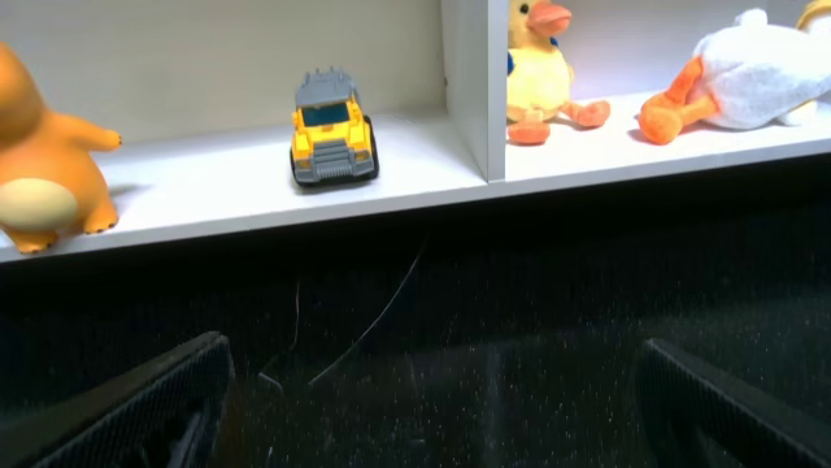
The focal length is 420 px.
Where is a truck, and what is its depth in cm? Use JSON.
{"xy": [334, 129], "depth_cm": 29.5}
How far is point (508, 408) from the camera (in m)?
0.257
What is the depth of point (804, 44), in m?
0.306
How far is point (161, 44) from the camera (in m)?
0.410
